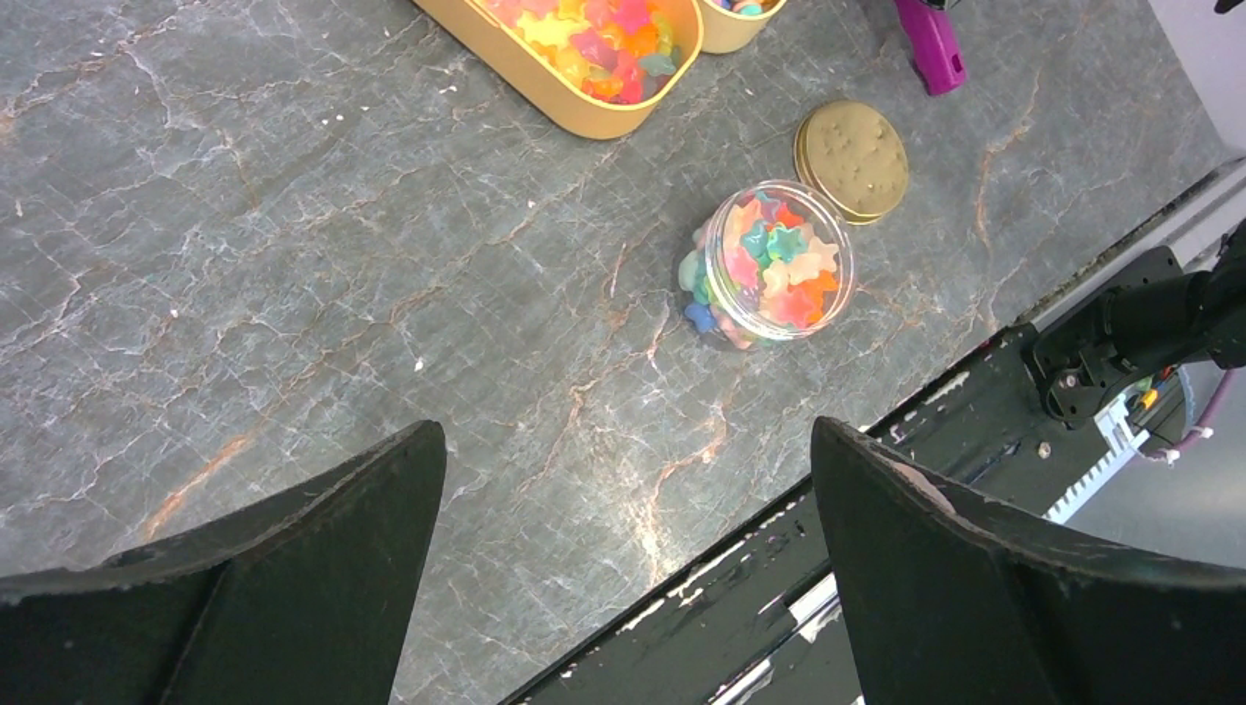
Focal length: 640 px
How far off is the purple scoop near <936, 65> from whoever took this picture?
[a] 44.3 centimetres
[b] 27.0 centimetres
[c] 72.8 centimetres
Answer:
a
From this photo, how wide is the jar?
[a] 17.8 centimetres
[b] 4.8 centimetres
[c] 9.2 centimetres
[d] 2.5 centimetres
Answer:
c
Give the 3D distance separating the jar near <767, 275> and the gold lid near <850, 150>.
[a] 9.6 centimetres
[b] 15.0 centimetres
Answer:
b
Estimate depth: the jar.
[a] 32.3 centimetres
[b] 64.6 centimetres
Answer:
a
